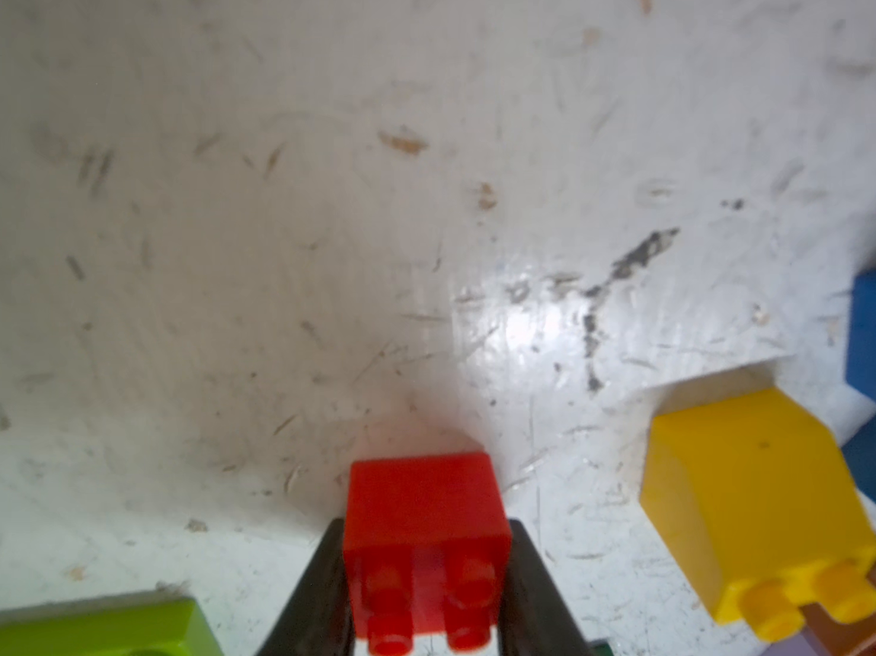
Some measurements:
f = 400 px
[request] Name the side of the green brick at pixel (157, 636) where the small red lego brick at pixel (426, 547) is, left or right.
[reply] Right
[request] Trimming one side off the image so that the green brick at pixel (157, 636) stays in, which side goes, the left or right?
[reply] Right
